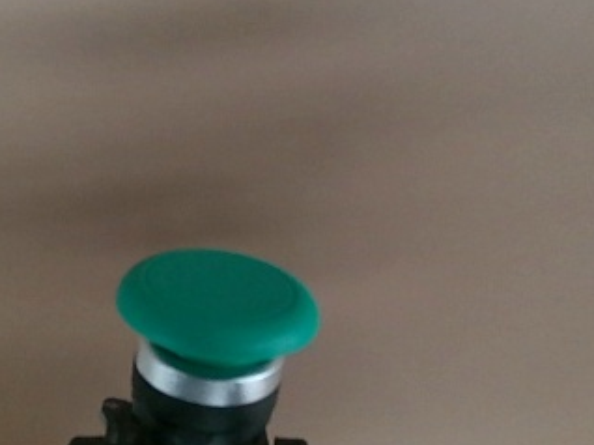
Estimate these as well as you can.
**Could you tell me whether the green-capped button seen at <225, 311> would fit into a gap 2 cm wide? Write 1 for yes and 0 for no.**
0

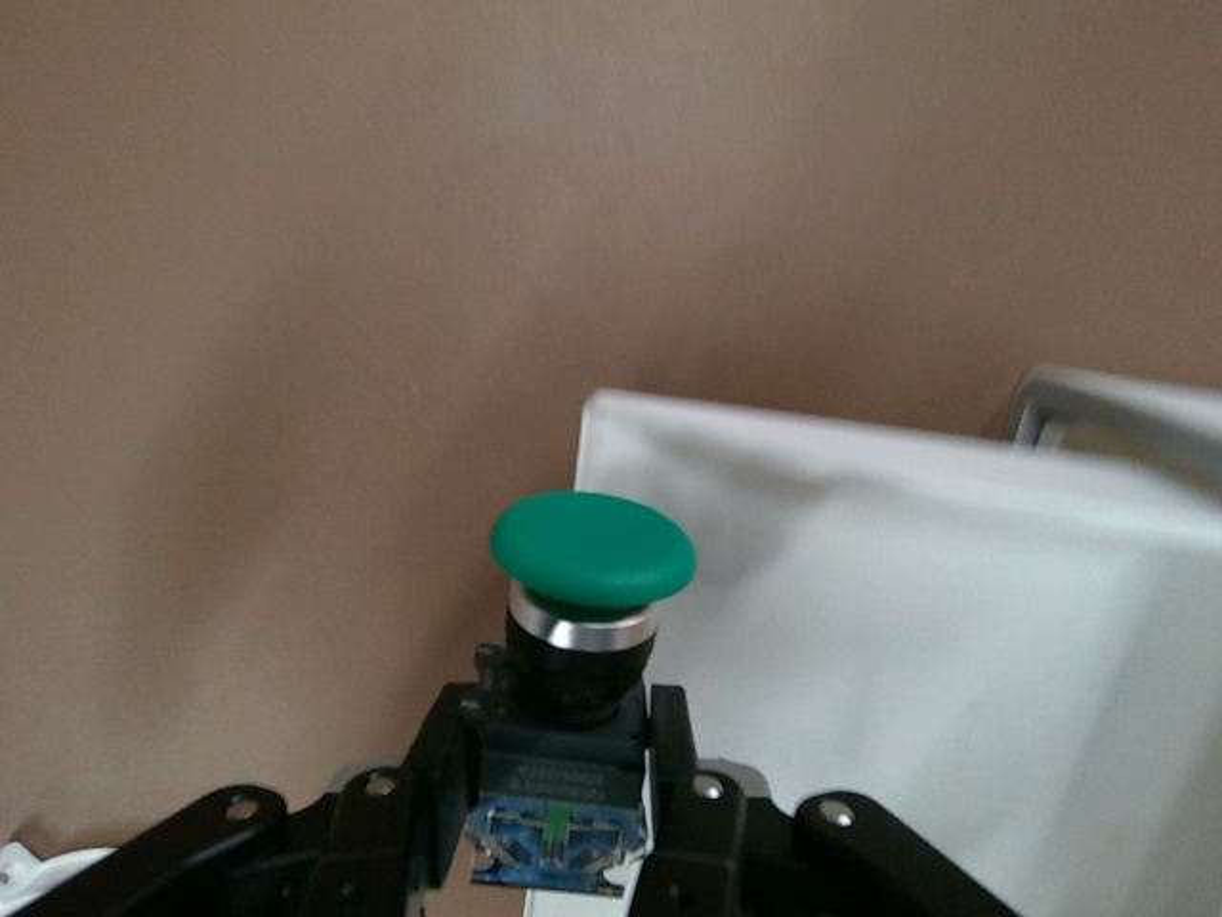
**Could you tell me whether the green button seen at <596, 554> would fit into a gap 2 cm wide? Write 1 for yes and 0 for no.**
0

